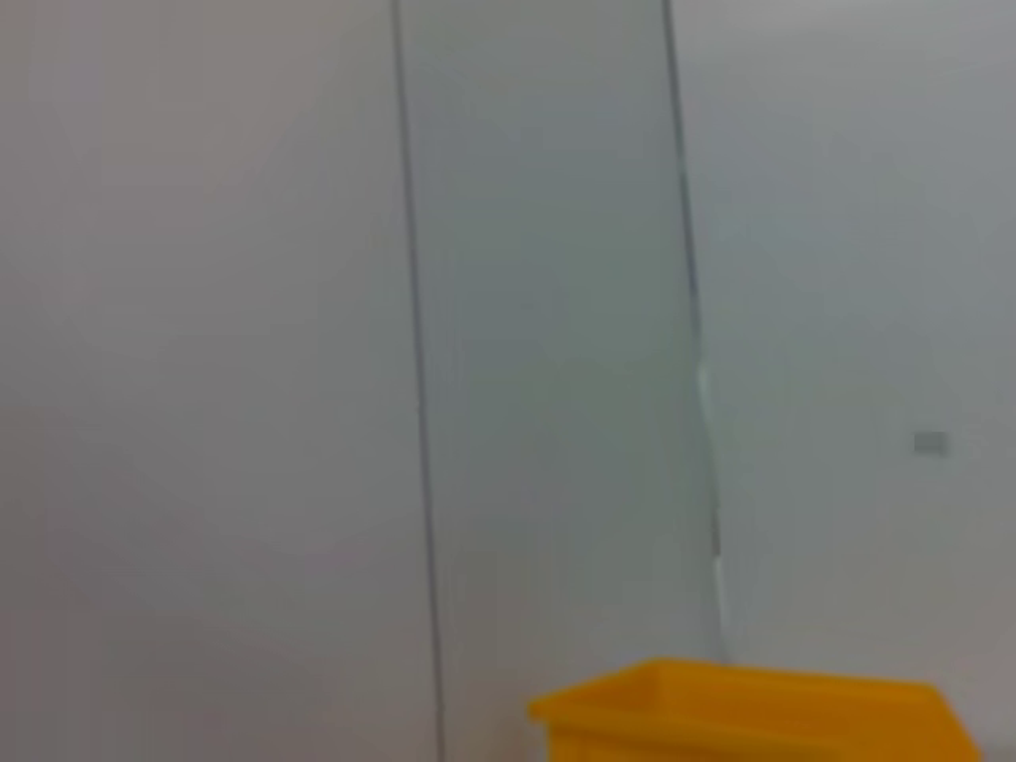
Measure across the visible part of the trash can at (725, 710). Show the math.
True size: about 22.8 cm
Edges: (529, 710), (951, 710)
Apparent size = 951 - 529 = 422 px
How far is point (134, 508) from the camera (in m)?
0.47
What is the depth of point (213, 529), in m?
0.50
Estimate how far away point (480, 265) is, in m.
0.69
